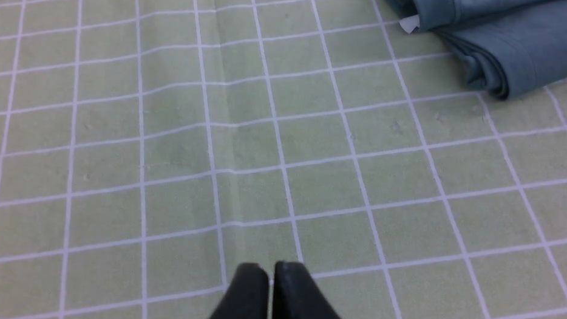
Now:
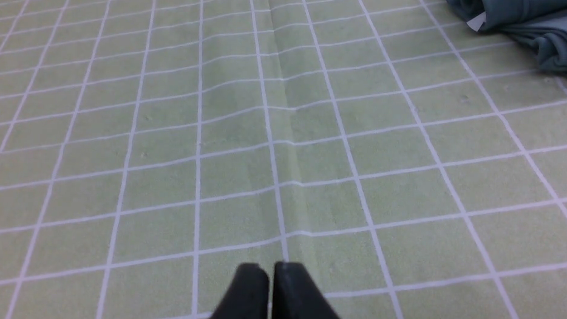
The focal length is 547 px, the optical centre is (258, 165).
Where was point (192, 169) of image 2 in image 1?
[137, 198]
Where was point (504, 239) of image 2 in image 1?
[415, 295]
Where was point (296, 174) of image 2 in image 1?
[237, 210]
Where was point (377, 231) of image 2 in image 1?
hidden
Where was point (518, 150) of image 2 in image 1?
[438, 195]
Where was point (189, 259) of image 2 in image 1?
[138, 308]
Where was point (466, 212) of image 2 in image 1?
[386, 264]
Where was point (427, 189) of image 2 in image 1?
[355, 236]
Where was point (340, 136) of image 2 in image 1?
[279, 165]
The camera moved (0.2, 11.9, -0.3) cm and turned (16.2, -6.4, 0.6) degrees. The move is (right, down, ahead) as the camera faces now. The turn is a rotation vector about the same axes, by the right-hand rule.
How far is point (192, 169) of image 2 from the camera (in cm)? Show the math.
Same point in image 1: (137, 198)
Lens distortion: small
With the camera's turn undone = (137, 198) rotated by (-16.2, 6.4, -0.6) degrees = (196, 359)
Disparity in y = 359 - 169 = 190 px
Pixels from centre = 359 - 165 = 194 px
Depth = (focal length * move down - pixels from centre * move ahead) / disparity = (547 * 11.9 - 194 * (-0.3)) / 190 = (6509.3 - (-58.2)) / 190 = 6567.5 / 190 = 34.6 cm
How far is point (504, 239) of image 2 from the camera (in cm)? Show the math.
Same point in image 1: (415, 295)
Lens distortion: small
With the camera's turn undone = (415, 295) rotated by (-16.2, 6.4, -0.6) degrees = (510, 483)
Disparity in y = 483 - 239 = 244 px
Pixels from centre = 483 - 165 = 318 px
Depth = (focal length * move down - pixels from centre * move ahead) / disparity = (547 * 11.9 - 318 * (-0.3)) / 244 = (6509.3 - (-95.4)) / 244 = 6604.7 / 244 = 27.1 cm
